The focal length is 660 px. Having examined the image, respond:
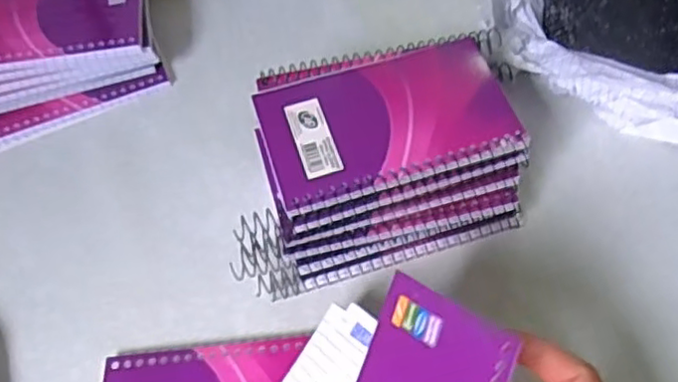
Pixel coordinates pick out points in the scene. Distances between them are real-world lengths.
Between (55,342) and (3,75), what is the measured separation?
18.2cm

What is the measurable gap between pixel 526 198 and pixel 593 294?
2.72 inches

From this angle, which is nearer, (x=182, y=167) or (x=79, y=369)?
(x=79, y=369)

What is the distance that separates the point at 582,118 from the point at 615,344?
0.15m

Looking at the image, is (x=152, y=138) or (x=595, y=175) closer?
(x=595, y=175)

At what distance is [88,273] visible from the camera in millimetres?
390

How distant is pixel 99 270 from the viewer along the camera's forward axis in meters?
0.39

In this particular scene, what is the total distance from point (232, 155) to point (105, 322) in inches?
4.93

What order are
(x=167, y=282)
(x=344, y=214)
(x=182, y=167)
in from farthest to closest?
(x=182, y=167)
(x=167, y=282)
(x=344, y=214)

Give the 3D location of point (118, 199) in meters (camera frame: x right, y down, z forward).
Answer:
(-0.134, 0.005, 0.416)

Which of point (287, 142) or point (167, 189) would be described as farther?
point (167, 189)

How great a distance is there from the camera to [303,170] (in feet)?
1.12

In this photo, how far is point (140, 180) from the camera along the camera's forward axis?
1.389ft

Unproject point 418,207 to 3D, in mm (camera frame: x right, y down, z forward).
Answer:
(42, 9, 349)

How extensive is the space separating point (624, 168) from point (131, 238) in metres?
0.30

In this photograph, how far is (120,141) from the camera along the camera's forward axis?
440 millimetres

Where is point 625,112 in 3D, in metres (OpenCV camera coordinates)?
(0.172, -0.047, 0.388)

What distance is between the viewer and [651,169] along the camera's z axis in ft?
1.29

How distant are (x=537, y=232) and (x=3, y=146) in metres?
0.34

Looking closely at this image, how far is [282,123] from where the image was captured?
358 millimetres

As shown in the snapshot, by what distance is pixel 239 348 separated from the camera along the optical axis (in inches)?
13.94

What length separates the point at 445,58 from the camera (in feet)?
1.23

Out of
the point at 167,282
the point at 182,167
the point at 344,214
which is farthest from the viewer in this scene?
the point at 182,167
